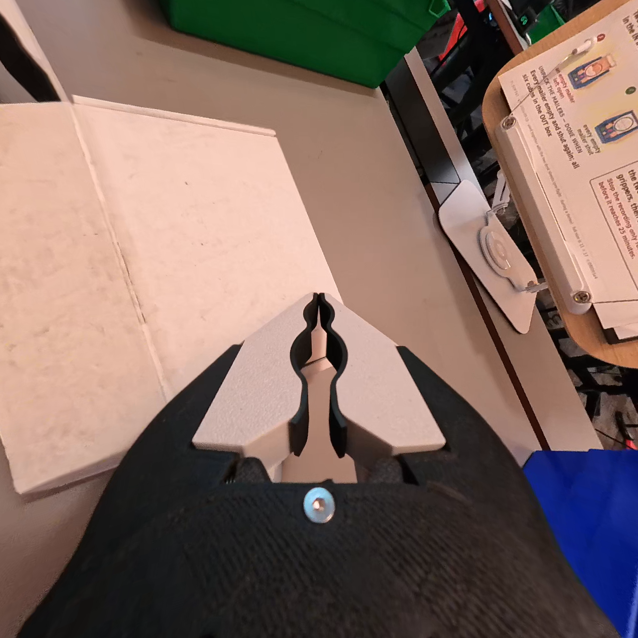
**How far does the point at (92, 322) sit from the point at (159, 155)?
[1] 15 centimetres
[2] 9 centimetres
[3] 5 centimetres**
[2] 9 centimetres

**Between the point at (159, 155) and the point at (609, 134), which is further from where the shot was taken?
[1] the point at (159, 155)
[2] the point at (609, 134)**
[2] the point at (609, 134)

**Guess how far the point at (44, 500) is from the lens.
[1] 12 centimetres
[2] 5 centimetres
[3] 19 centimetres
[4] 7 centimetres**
[1] 12 centimetres

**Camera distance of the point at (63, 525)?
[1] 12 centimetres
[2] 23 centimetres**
[1] 12 centimetres

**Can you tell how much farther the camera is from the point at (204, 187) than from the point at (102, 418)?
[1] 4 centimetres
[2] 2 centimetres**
[1] 4 centimetres

